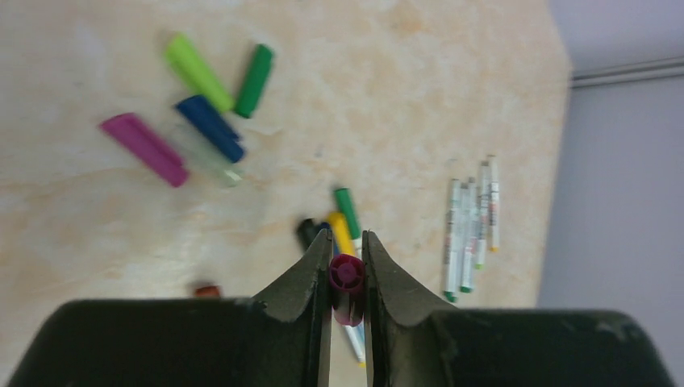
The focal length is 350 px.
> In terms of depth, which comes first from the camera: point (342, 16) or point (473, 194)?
point (342, 16)
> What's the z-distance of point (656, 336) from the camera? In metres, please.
0.574
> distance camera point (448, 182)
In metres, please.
0.375
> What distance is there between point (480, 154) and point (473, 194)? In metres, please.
0.055
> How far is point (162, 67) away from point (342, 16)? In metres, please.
0.135
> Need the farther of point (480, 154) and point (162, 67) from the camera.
point (480, 154)
